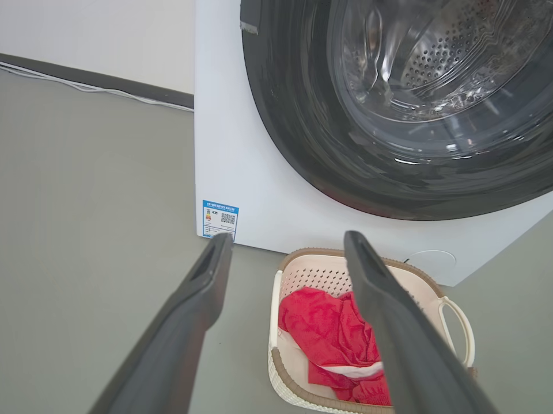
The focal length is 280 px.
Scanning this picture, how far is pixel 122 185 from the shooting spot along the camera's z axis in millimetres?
712

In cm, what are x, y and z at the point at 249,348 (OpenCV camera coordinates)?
(-4.7, 25.1, 50.5)

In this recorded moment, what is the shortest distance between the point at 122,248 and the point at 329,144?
47.6cm

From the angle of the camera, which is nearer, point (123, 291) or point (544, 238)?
point (123, 291)

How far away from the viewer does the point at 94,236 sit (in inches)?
23.81

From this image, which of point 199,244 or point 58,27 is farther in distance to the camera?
point 58,27

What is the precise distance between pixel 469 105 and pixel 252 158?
31.6 centimetres

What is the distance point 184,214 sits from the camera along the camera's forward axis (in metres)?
0.679

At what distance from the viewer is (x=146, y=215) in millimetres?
660

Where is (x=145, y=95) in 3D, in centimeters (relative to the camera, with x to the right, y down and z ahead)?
(-47.0, -40.3, 101.1)

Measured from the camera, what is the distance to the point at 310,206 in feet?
1.627

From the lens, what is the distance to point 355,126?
380mm

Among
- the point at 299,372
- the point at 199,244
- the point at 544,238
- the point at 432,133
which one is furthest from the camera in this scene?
the point at 544,238

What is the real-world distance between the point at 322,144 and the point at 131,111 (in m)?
0.809

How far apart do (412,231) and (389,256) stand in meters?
0.089

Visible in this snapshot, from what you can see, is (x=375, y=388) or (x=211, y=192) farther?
(x=211, y=192)

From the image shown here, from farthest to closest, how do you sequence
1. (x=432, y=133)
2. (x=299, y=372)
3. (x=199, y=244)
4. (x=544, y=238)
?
(x=544, y=238) > (x=199, y=244) > (x=299, y=372) > (x=432, y=133)

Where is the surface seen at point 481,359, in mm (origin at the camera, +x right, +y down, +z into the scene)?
(420, 315, 547)

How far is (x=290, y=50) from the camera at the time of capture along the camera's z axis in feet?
1.000

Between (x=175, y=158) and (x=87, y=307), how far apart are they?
43.9 centimetres

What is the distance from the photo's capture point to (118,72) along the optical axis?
38.76 inches

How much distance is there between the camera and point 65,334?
0.471 metres

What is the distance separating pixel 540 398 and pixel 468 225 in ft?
1.296
